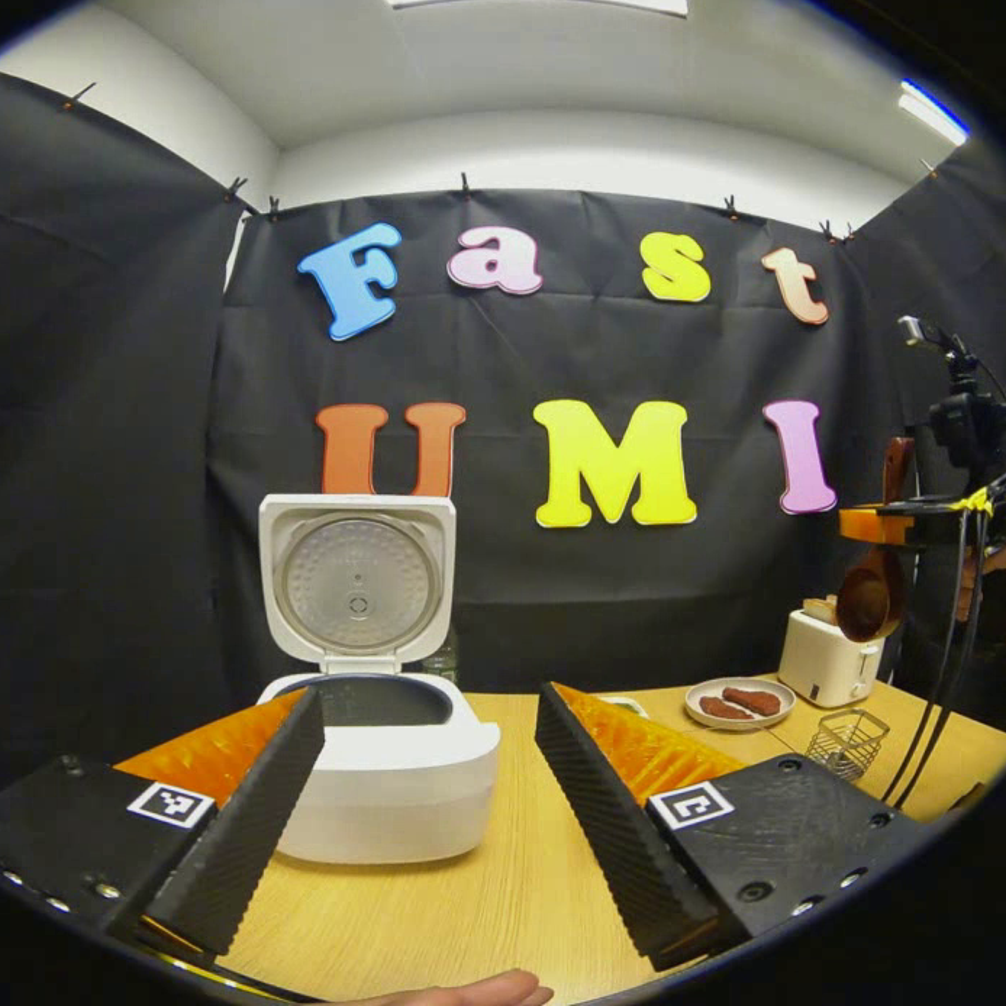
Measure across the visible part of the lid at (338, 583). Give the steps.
True size ≈ 22.7 cm
Opposite edges: (263, 583), (451, 583)
Apparent size = 451 - 263 = 188 px
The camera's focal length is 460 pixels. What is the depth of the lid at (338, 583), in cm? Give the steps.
Depth = focal length · true size / apparent size = 460 · 22.7 / 188 = 55.5 cm
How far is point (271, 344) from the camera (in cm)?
98.7
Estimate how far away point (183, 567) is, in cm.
83.1
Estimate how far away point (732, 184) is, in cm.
99.0
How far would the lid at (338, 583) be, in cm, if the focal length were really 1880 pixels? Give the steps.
Depth = focal length · true size / apparent size = 1880 · 22.7 / 188 = 227.0 cm
